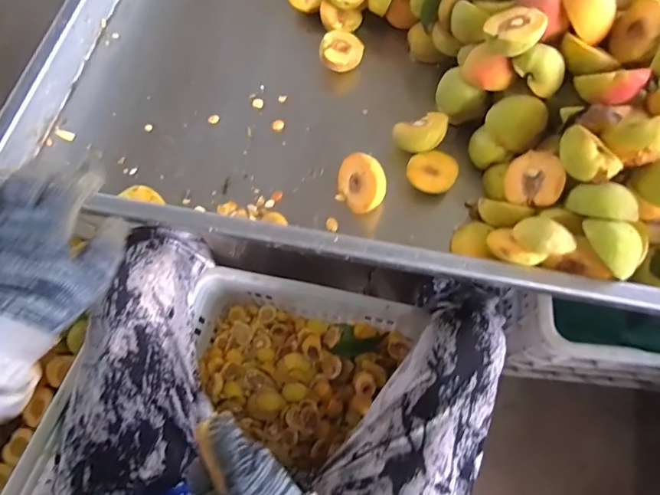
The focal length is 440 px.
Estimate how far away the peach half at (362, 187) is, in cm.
50.8
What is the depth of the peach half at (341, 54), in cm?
59.1
